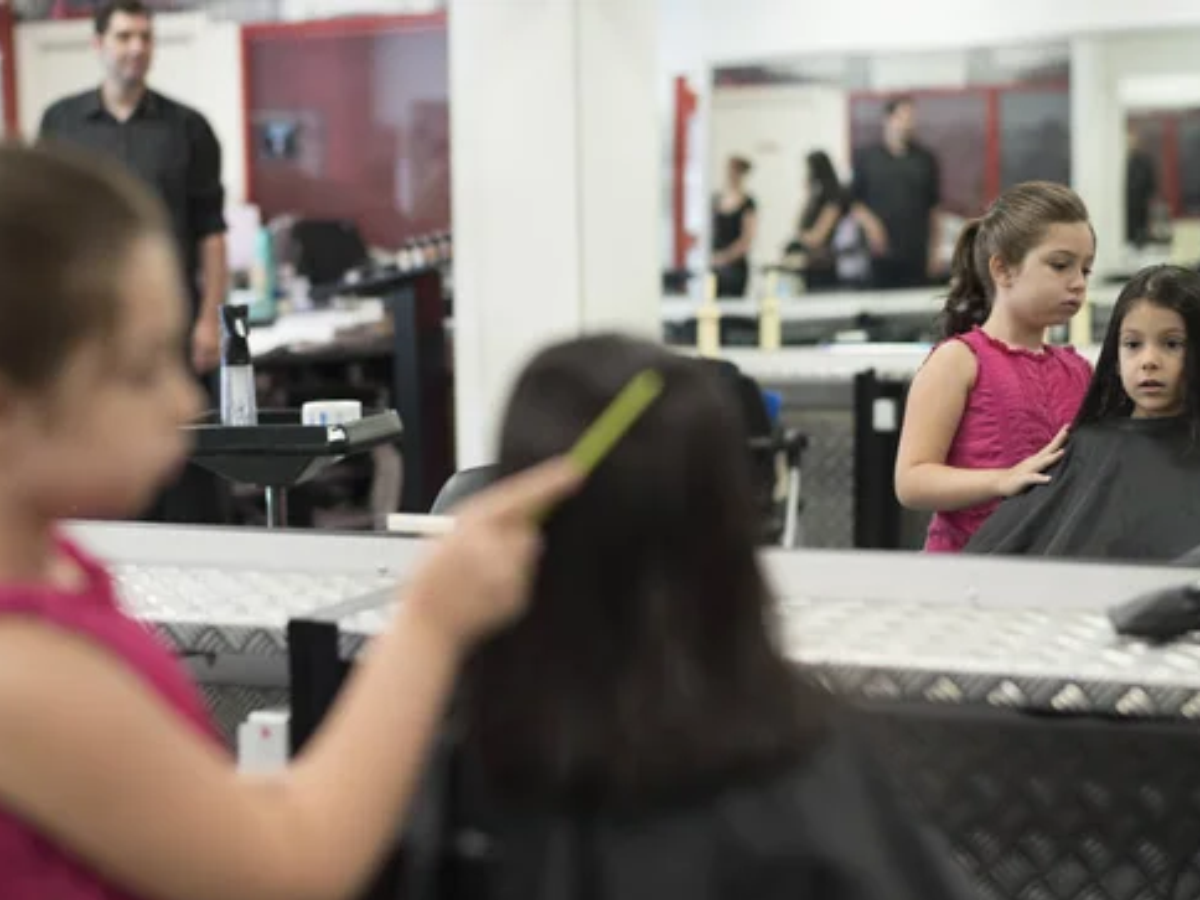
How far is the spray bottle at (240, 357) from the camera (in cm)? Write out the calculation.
Endpoints: (234, 303), (240, 426)
Actual size: about 19.0 cm
Size in the image = sqrt((240 - 234)^2 + (426 - 303)^2) = 123 px
Focal length: about 1800 px
Distance = focal length * actual size / size in the image = 1800 * 19.0 / 123 = 278.0 cm
